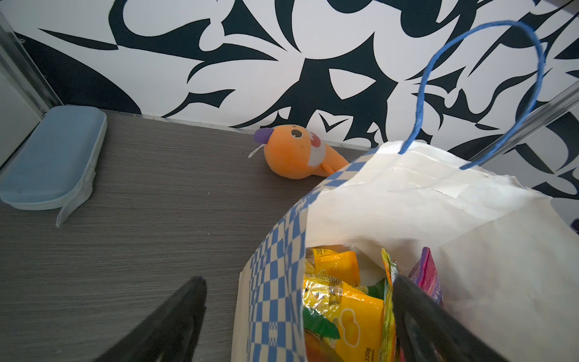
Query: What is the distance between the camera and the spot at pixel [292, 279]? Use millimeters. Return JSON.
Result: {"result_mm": 103}
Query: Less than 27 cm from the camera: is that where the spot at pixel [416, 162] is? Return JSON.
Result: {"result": true}
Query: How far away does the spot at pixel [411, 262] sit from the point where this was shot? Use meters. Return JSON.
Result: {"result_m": 0.303}
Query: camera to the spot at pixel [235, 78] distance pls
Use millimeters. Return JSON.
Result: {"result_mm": 419}
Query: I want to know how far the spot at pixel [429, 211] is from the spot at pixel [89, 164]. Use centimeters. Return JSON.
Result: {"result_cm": 49.1}
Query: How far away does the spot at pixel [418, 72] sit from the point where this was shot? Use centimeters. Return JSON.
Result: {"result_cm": 45.9}
